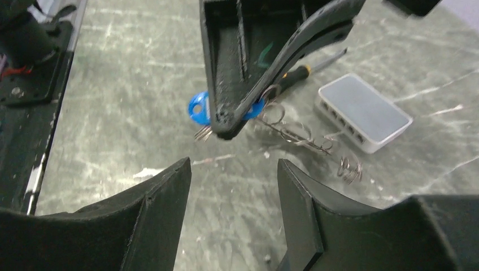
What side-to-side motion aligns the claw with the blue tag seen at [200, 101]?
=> 0.9 in left.
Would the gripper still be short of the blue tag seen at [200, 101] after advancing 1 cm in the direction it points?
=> Yep.
